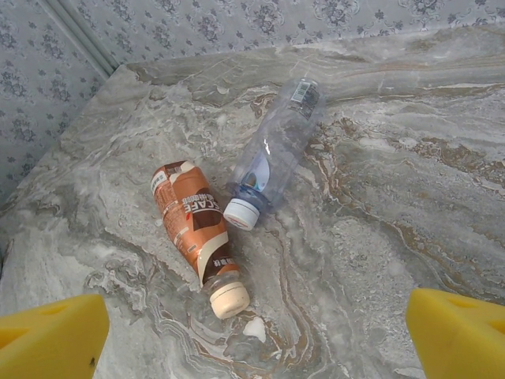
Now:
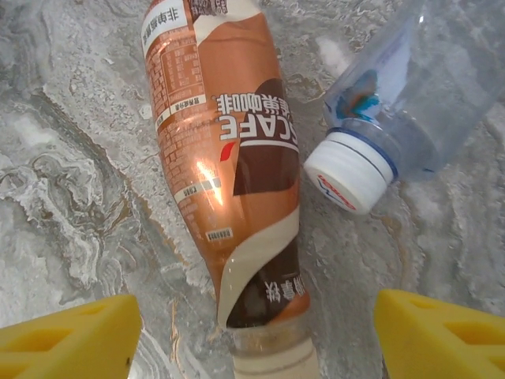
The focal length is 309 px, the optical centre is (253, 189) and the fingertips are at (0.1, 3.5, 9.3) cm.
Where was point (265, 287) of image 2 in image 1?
[213, 262]
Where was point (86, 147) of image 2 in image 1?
[131, 248]
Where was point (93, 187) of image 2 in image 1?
[138, 265]
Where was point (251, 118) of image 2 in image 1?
[195, 203]
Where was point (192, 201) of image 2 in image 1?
[180, 239]
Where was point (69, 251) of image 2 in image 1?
[131, 299]
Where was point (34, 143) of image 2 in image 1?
[104, 255]
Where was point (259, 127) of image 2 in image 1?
[199, 205]
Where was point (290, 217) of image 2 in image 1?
[221, 234]
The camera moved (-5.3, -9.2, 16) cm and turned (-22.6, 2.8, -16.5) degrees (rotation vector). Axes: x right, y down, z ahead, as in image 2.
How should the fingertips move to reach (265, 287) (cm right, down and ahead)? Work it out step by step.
Match in image 1: (213, 262)
Lens distortion: small
Corrected for the turn = (213, 262) rotated by (22.6, -2.8, 16.5) degrees = (196, 123)
Parallax in y = 123 - 287 = -164 px
Pixels from centre = 123 - 189 = -66 px
Depth = (focal length * move down - pixels from centre * move ahead) / parallax = (309 * (-9.2) - (-66) * 16) / (-164) = (-2842.8 - (-1056)) / (-164) = -1786.8 / (-164) = 10.9 cm
Right of the camera = (x - centre x) * depth / focal length = (265 - 253) * 10.9 / 309 = 0.4 cm
Down from the camera = (y - centre y) * depth / focal length = (287 - 189) * 10.9 / 309 = 3.5 cm
From the fingertips = (right, down, depth) - fingertips = (0.4, 3.5, 10.9) - (0.1, 3.5, 9.3) = (0.3, 0.0, 1.6) cm
Is that point where the fingertips would close? maybe
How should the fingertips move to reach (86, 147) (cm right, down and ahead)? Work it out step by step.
Match in image 1: (131, 248)
Lens distortion: small
Corrected for the turn = (131, 248) rotated by (22.6, -2.8, 16.5) degrees = (115, 84)
Parallax in y = 84 - 147 = -63 px
Pixels from centre = 84 - 189 = -105 px
Depth = (focal length * move down - pixels from centre * move ahead) / parallax = (309 * (-9.2) - (-105) * 16) / (-63) = (-2842.8 - (-1680)) / (-63) = -1162.8 / (-63) = 18.5 cm
Right of the camera = (x - centre x) * depth / focal length = (86 - 253) * 18.5 / 309 = -10.0 cm
Down from the camera = (y - centre y) * depth / focal length = (147 - 189) * 18.5 / 309 = -2.5 cm
From the fingertips = (right, down, depth) - fingertips = (-10.0, -2.5, 18.5) - (0.1, 3.5, 9.3) = (-10.1, -6.0, 9.2) cm
Is that point where the fingertips would close? no
